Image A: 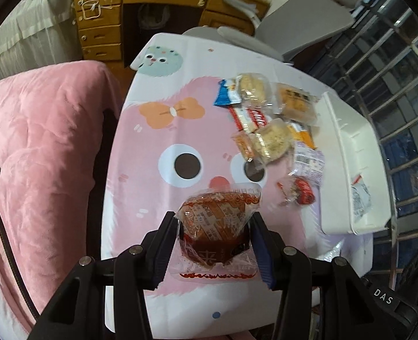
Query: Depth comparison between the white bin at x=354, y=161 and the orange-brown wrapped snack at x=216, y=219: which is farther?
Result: The white bin.
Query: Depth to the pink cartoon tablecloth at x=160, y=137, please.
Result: 27.2 cm.
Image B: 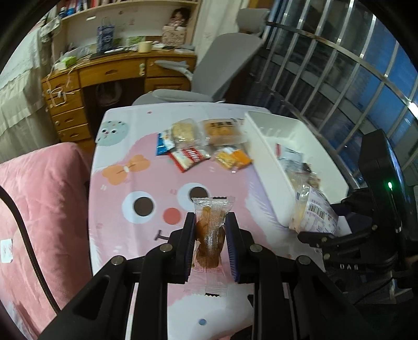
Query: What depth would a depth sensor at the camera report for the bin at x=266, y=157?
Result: 34.2 cm.
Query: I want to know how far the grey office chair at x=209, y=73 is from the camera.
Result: 73.4 cm.
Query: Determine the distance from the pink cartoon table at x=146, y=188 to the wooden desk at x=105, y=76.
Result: 101.4 cm.
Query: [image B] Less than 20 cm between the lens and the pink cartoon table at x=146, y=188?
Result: No.
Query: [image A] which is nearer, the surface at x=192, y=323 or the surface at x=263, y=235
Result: The surface at x=263, y=235.
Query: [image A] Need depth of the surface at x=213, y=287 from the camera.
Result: 21.8 cm.
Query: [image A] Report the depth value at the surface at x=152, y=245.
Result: 8.2 cm.
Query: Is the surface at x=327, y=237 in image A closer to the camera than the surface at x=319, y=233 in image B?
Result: No.
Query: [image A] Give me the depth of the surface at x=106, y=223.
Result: 21.2 cm.
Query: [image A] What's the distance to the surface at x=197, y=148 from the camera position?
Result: 28.3 cm.
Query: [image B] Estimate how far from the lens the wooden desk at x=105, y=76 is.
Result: 75.8 cm.
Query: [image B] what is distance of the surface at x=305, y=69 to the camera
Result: 50.4 cm.
